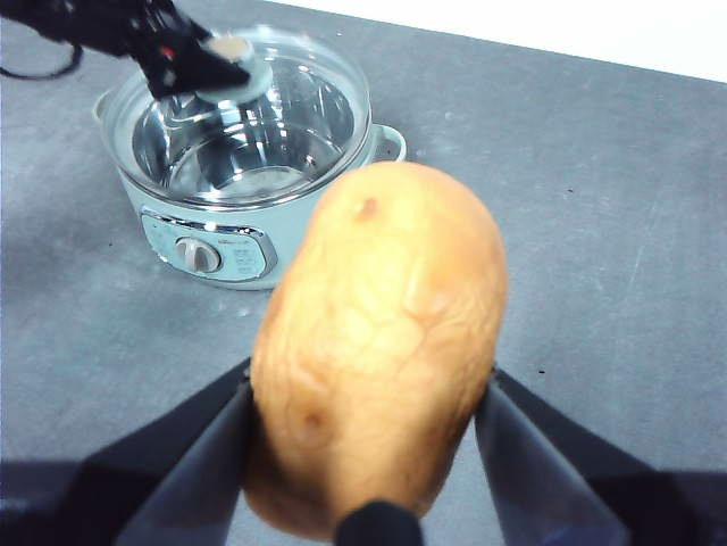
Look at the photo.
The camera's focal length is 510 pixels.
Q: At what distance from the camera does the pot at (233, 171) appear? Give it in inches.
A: 23.0 inches
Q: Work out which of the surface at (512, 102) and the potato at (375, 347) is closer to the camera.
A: The potato at (375, 347)
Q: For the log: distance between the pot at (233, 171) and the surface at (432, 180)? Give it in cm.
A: 51.4 centimeters
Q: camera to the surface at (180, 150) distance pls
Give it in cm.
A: 54.3 centimeters
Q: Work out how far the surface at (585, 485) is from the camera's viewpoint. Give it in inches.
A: 3.1 inches
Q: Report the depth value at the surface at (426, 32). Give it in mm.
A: 799 millimeters
